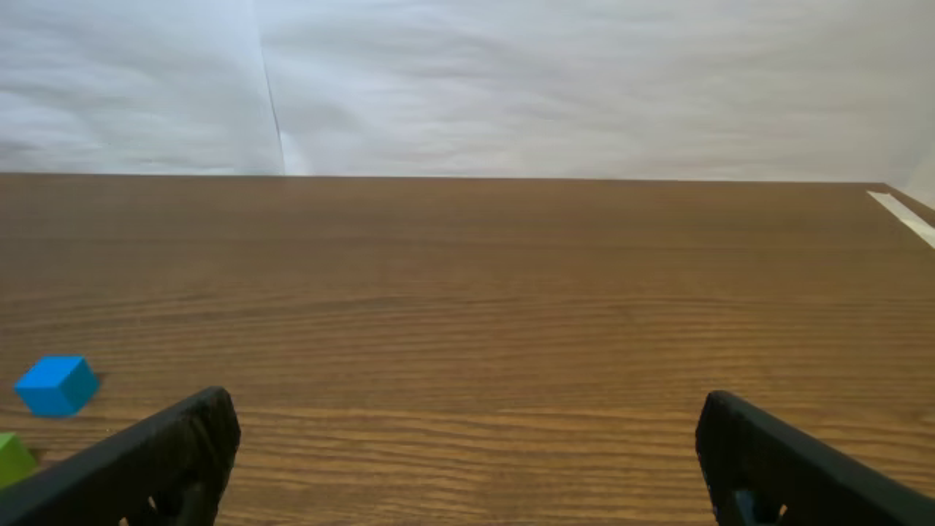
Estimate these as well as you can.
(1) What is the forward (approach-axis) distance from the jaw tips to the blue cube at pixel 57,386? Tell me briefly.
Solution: Roughly 14.6 cm ahead of the tips.
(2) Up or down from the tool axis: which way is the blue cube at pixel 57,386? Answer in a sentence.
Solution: Move the gripper down.
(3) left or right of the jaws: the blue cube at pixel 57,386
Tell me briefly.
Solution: Should be left.
